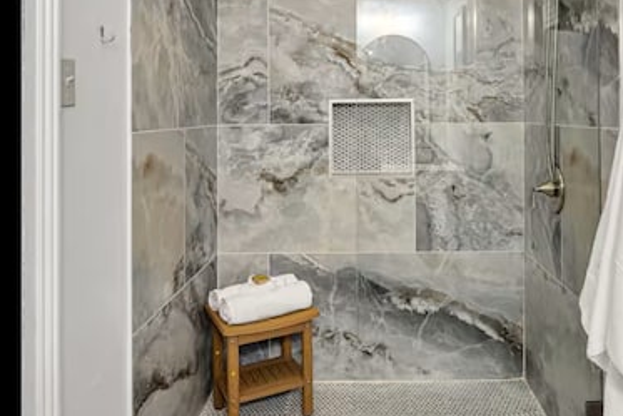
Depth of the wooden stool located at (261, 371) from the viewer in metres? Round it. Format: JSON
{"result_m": 3.2}
